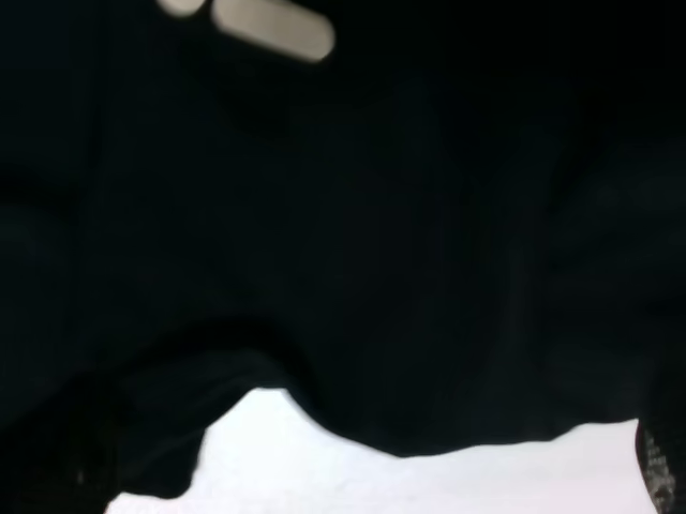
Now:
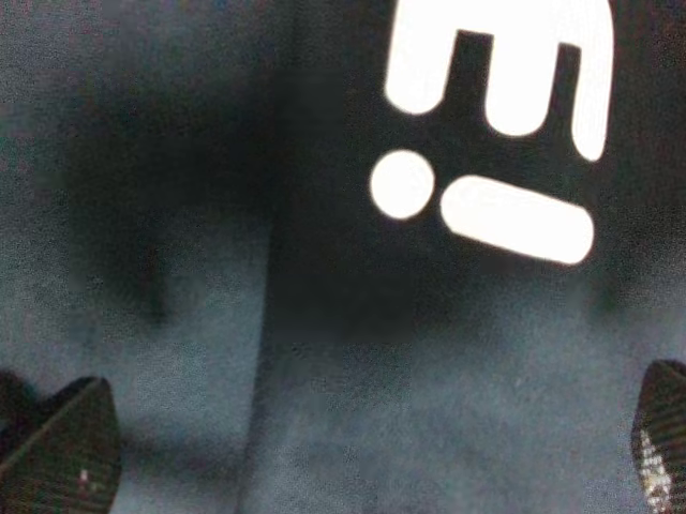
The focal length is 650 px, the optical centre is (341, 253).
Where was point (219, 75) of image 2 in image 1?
out of view
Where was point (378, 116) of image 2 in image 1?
out of view
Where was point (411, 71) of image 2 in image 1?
out of view
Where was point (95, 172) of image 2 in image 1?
out of view
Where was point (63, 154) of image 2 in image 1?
out of view
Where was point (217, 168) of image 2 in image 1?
out of view
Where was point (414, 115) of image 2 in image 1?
out of view
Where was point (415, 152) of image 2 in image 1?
out of view
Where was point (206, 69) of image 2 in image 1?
out of view
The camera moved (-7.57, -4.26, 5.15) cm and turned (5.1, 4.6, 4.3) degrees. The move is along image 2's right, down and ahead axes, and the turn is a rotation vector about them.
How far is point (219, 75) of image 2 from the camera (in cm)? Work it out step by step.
In image 1: out of view, so can't triangulate
Depth: about 14.3 cm
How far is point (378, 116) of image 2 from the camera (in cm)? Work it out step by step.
In image 1: out of view, so can't triangulate
Depth: about 14.7 cm
